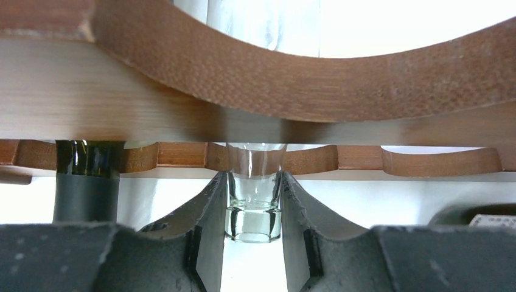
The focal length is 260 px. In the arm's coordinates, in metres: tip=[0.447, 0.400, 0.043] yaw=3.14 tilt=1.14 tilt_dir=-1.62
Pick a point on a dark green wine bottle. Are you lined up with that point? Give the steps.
Dark green wine bottle: pixel (88, 158)
Spot straight below the gripper: (253, 176)
Gap right in the picture ≈ -0.082 m
Gap up in the picture ≈ 0.006 m
Picture right, in the arm's axes = (cos(yaw), sin(yaw)) = (cos(3.14), sin(3.14)) = (-1.000, 0.002)
Picture up, in the arm's axes = (-sin(yaw), cos(yaw)) = (-0.002, -1.000)
Move = gap right · picture right + gap up · picture up = -0.082 · (-1.000, 0.002) + 0.006 · (-0.002, -1.000) = (0.082, -0.006) m
New position = tip + move = (0.447, 0.400) + (0.082, -0.006) = (0.529, 0.394) m
Distance to move = √(0.082² + (-0.006)²) = 0.082 m
Lined up (within 0.02 m)? 0.082 ≥ 0.02, so no
